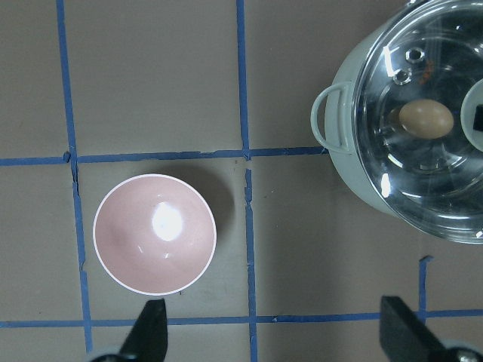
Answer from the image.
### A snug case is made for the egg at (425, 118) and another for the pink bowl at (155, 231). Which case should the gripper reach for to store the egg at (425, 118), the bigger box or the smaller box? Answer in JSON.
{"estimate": "the smaller box"}

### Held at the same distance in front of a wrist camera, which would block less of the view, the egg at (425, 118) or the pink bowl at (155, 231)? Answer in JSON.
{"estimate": "the egg"}

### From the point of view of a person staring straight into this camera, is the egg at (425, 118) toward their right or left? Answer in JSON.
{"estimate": "left"}

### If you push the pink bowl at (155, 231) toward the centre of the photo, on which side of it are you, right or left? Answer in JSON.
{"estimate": "left"}

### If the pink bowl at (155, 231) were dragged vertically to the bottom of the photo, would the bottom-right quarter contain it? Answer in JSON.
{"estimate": "no"}

